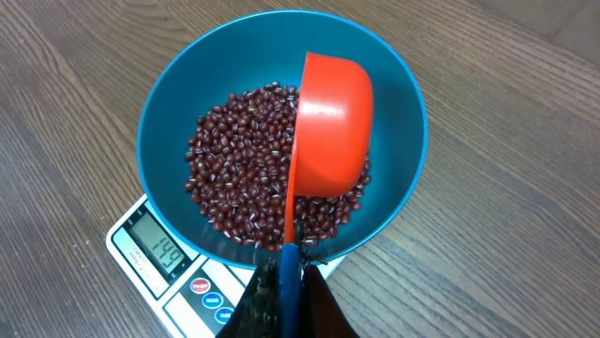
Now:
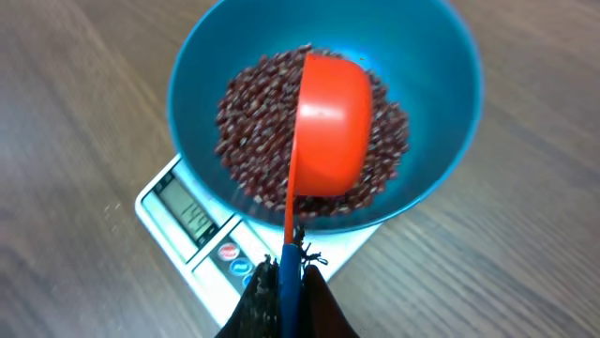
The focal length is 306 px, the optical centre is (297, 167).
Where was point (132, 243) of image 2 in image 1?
[101, 280]
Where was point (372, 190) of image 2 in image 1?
[337, 221]
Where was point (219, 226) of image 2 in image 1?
[191, 260]
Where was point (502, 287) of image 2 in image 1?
[464, 309]
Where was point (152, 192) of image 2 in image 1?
[123, 227]
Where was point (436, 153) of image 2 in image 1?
[393, 186]
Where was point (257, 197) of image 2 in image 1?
[226, 232]
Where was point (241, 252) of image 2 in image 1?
[213, 285]
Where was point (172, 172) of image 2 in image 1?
[143, 206]
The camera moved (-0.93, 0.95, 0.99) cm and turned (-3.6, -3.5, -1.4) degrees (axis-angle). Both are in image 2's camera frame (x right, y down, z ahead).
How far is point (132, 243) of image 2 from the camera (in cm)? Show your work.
In image 1: (101, 280)
Lens distortion: small
With the camera's turn undone = (101, 280) rotated by (3.6, 3.5, 1.4) degrees = (128, 251)
Disparity in y = 251 - 243 = 8 px, too small to triangulate
Depth ~ 25.4 cm
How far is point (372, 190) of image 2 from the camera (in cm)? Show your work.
In image 1: (337, 221)
Lens distortion: small
With the camera's turn undone = (337, 221) rotated by (3.6, 3.5, 1.4) degrees = (355, 203)
Disparity in x = 355 - 372 = -17 px
Pixels from centre = 355 - 297 = 58 px
Depth = (focal length * move right - pixels from centre * move ahead) / disparity = (306 * (-0.93) - 58 * 0.99) / (-17) = (-284.58 - 57.42) / (-17) = -342 / (-17) = 20.1 cm
